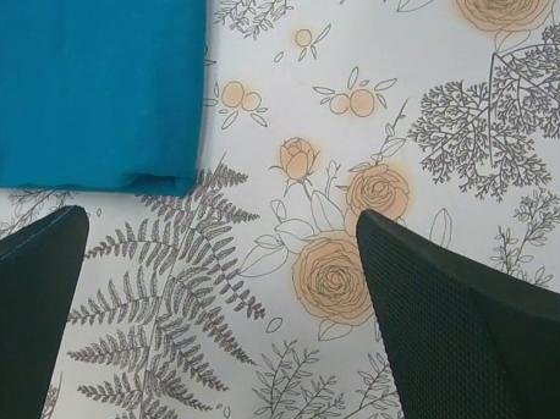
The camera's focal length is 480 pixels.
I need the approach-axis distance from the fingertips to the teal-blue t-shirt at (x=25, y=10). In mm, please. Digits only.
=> 139
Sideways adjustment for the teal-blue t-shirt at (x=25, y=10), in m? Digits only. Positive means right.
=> -0.104
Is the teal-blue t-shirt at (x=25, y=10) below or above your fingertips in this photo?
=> above
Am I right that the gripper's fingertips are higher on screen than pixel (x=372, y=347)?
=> yes
